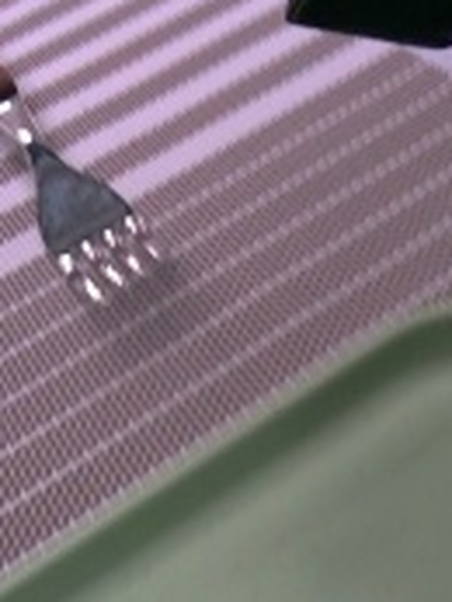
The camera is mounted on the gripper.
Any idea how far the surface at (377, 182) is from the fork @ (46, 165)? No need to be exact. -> approximately 91 mm
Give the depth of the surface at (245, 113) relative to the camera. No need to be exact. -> approximately 223 mm
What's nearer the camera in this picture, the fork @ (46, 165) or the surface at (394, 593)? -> the surface at (394, 593)
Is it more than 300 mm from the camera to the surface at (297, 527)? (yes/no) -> no
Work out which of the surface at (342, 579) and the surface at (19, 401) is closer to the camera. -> the surface at (342, 579)
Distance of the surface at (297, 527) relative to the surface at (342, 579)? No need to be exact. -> approximately 13 mm
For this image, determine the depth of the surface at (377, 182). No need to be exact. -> approximately 194 mm
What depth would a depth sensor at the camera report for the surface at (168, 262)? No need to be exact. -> approximately 190 mm
